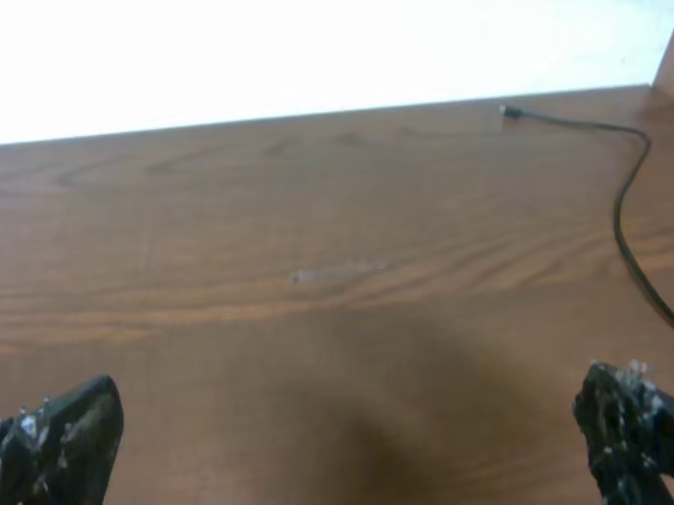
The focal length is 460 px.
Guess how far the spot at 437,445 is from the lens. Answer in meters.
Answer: 0.276
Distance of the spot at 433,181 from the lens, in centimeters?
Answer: 48.6
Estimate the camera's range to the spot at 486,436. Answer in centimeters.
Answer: 27.9
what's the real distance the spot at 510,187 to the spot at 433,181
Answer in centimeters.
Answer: 8.0
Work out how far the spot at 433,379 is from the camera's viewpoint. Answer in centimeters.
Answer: 31.0
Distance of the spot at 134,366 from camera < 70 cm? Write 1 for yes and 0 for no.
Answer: 1
